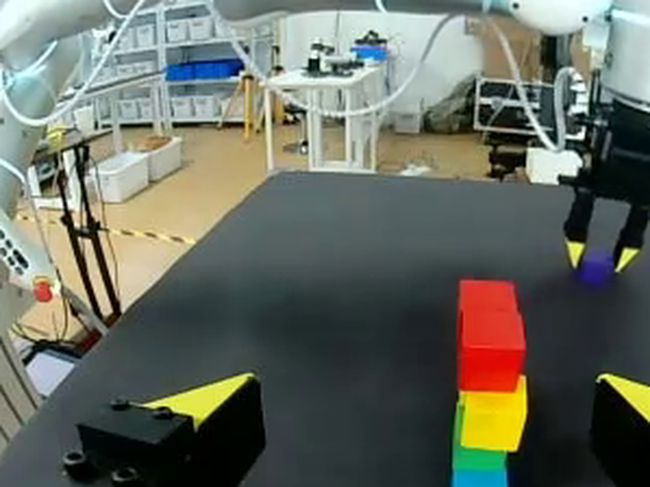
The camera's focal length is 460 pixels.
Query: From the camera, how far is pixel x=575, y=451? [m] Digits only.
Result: 0.255
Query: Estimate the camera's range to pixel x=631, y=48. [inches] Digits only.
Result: 12.0
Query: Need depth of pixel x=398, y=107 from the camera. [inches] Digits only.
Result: 166.6
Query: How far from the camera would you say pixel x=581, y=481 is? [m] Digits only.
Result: 0.232
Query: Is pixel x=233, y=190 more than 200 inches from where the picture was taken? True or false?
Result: false
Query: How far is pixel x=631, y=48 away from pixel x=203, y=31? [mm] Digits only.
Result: 4761
